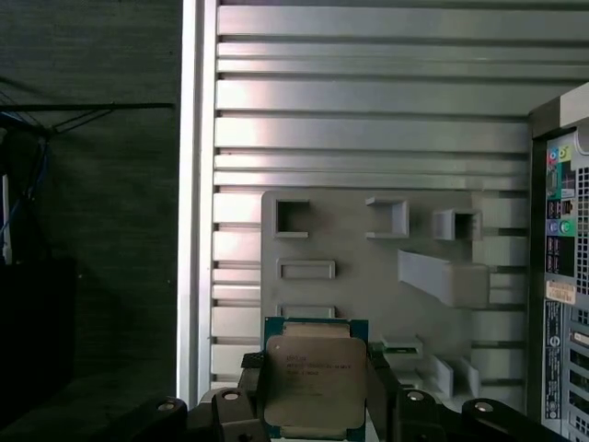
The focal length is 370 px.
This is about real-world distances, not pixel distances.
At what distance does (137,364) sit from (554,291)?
47.92 inches

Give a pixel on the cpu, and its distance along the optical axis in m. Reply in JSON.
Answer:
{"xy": [315, 381], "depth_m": 0.152}

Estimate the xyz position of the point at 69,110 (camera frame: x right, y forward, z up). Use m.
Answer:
(-0.636, 1.030, 0.327)

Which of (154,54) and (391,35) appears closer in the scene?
(391,35)

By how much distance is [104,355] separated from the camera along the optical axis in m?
1.203

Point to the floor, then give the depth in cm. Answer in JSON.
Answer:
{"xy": [93, 203], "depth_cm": 121.7}

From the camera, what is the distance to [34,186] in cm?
118.4

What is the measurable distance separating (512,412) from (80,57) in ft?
4.960

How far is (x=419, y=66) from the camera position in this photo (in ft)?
1.254

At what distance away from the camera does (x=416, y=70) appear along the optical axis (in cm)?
38.2

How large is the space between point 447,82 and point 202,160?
272mm

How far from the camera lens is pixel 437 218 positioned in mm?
365

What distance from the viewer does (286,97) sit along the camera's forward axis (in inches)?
15.11

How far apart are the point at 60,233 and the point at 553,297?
134.7cm

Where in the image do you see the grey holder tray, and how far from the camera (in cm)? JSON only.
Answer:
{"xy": [350, 239], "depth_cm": 37.6}

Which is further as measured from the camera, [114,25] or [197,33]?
[114,25]

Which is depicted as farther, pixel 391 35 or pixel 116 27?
pixel 116 27

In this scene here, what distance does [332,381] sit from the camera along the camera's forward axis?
0.152 meters

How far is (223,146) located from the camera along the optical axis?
15.22 inches

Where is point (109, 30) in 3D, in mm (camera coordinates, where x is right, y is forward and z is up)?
(-623, 1232, 662)
